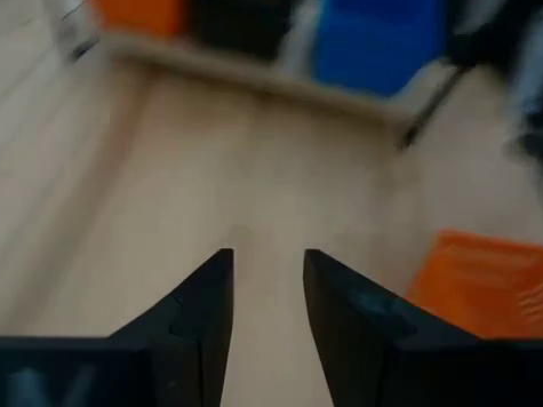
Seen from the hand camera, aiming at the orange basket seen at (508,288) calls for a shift down.
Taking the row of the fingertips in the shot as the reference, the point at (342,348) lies below it.
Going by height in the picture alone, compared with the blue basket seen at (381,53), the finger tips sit lower.
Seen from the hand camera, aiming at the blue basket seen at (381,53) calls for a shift up.
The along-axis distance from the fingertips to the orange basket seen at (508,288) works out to 0.180 meters.
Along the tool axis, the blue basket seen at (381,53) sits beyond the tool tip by 0.277 meters.
